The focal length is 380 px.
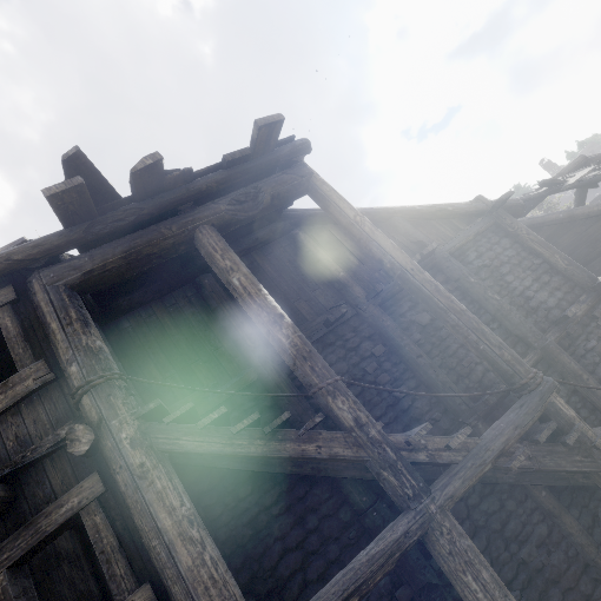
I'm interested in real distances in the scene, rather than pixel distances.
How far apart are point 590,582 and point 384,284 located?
19.3 feet

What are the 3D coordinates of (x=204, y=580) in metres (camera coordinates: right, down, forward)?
(-0.93, 2.69, 3.72)

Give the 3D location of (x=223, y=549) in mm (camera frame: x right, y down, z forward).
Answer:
(-1156, 3698, 5741)

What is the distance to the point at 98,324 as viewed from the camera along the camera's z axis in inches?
267

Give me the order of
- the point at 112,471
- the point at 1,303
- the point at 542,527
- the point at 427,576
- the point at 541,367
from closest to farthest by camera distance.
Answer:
the point at 112,471, the point at 1,303, the point at 427,576, the point at 542,527, the point at 541,367

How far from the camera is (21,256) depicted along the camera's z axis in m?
4.95

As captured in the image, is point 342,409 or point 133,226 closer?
point 342,409

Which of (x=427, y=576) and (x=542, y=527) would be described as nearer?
(x=427, y=576)

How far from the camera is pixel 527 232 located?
371 inches

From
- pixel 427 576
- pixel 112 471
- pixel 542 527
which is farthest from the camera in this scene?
pixel 542 527

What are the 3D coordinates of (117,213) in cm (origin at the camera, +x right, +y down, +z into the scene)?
(-271, -129, 548)

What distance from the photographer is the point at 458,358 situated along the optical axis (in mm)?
7752

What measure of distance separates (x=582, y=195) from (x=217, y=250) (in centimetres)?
1634

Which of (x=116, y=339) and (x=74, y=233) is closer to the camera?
(x=74, y=233)

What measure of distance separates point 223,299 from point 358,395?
3.20 m

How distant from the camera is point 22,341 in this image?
480 cm

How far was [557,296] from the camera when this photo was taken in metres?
8.79

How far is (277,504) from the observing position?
612 cm

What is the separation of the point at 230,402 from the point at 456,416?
4188 mm

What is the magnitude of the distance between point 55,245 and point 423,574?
7.10m

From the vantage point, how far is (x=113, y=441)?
13.8 feet

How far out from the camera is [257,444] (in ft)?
14.6

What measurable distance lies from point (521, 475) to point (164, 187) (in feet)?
24.8
